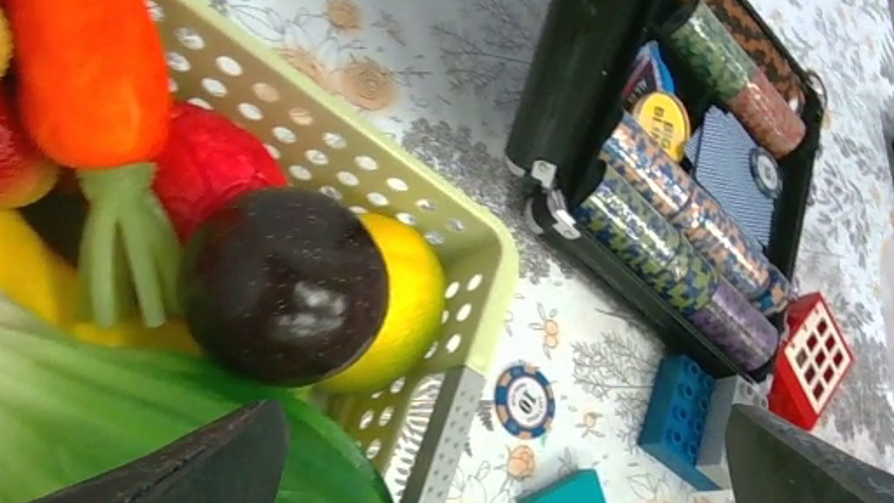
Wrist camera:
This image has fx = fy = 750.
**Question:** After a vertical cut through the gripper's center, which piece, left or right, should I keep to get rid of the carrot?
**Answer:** Right

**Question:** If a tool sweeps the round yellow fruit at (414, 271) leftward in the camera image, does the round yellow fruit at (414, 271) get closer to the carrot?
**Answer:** Yes

